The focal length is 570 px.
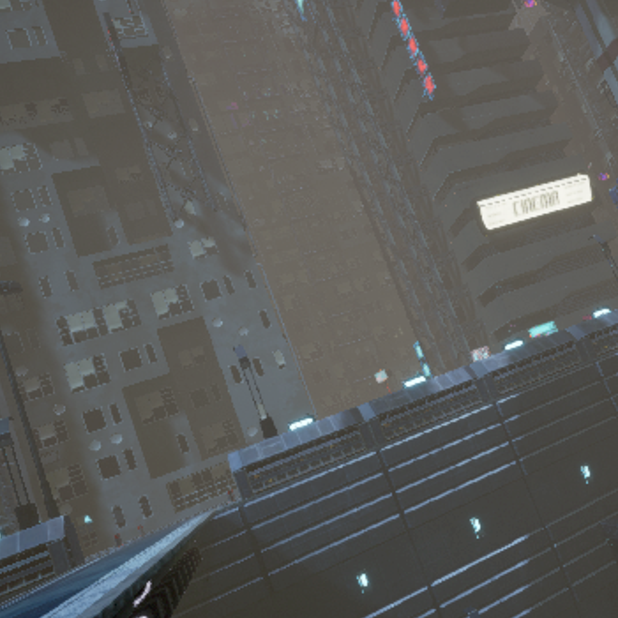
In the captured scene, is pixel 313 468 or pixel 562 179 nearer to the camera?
pixel 313 468

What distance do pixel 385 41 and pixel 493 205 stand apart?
53.5 ft

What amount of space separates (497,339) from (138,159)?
102 feet

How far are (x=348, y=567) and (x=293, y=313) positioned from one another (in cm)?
4343

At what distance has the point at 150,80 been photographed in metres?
44.3

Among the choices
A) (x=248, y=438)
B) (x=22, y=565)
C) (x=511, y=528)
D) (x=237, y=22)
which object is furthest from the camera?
(x=237, y=22)

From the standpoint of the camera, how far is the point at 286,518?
22.7 metres

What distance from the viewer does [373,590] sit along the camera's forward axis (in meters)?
22.3

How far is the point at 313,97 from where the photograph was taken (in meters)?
75.0

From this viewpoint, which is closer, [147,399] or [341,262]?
[147,399]

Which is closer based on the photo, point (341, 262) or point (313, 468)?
point (313, 468)

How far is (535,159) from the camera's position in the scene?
44897mm

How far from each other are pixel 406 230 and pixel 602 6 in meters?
21.0

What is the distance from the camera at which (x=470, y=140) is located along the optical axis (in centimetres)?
4466

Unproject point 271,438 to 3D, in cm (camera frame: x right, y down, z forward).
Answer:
(-149, 564, 2463)

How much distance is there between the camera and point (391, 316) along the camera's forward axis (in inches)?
2841

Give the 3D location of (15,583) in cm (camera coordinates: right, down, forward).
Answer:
(-1030, 993, 2181)

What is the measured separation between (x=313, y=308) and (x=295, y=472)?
43.3 metres

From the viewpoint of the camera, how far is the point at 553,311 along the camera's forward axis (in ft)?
135

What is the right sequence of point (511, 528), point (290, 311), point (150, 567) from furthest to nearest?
point (290, 311), point (511, 528), point (150, 567)

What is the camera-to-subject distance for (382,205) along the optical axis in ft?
181

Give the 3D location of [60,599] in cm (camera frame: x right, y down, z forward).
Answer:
(-333, 401, 822)

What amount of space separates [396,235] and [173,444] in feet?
95.7
